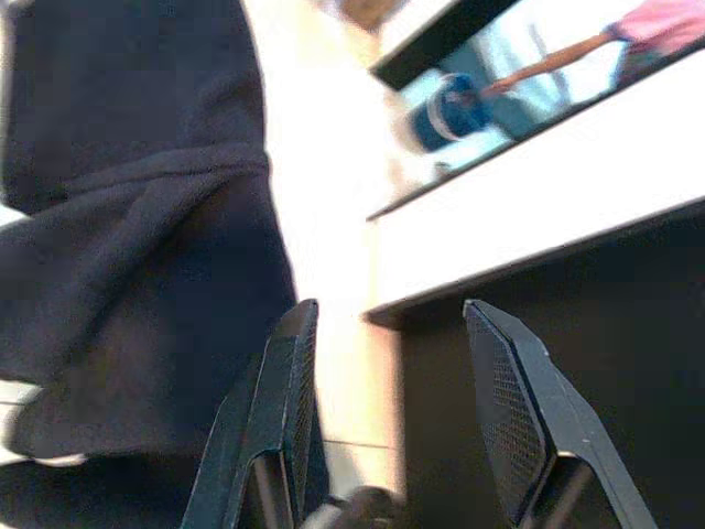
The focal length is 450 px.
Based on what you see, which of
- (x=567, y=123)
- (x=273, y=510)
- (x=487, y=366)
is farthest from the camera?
(x=567, y=123)

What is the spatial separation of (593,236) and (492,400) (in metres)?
0.89

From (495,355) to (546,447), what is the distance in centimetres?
2.5

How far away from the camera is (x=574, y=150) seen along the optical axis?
3.104ft

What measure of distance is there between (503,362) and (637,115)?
101.0 centimetres

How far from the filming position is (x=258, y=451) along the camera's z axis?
6.7 centimetres

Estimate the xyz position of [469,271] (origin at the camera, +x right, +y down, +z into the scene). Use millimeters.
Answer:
(279, 29, 1032)

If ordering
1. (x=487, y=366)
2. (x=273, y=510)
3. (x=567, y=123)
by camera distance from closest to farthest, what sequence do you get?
(x=273, y=510)
(x=487, y=366)
(x=567, y=123)

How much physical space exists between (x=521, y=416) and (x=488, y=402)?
0.049 ft

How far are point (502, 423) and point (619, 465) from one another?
2.2 cm

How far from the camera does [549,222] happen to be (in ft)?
3.07

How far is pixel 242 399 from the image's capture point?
7.6 centimetres

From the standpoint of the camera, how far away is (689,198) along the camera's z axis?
76.7 cm

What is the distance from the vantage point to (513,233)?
98.4cm

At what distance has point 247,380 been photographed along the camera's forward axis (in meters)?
0.08

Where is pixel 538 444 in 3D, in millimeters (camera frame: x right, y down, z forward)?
(29, 29, 69)

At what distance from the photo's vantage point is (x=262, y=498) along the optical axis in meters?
0.07

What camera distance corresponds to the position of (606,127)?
2.987 ft

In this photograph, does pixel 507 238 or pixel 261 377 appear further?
pixel 507 238

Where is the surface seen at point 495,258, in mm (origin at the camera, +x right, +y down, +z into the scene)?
(326, -2, 994)

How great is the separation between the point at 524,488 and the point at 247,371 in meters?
0.05

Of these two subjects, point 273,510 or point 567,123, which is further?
point 567,123
